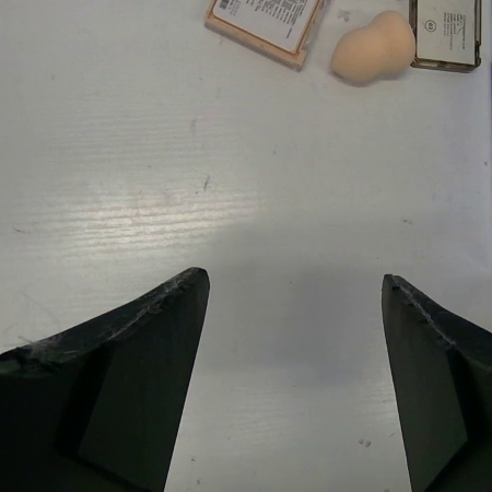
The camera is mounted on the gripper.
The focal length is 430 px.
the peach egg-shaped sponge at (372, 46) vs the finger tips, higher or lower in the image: higher
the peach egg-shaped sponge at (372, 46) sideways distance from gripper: 0.045 meters to the right
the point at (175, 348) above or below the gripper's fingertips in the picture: below
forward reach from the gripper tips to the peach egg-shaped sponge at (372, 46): 0.184 meters
